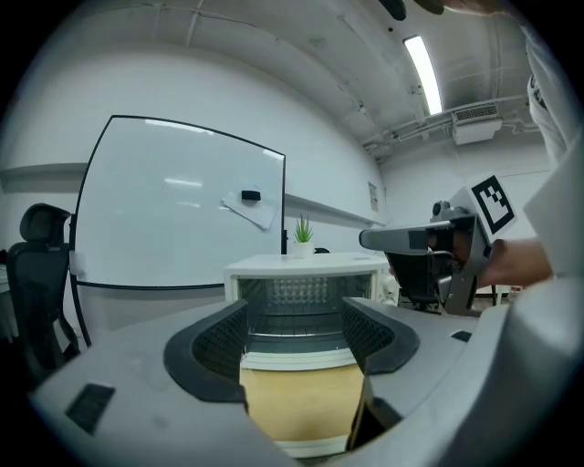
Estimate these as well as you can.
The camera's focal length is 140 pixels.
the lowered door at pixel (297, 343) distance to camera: 32 cm.
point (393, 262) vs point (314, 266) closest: Point (393, 262).
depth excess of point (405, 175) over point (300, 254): 197 cm.
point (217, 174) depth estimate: 65 cm.
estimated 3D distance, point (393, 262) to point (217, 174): 81 cm.
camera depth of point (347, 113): 170 cm.
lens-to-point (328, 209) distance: 157 cm.
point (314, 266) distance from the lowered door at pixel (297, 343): 24 cm.
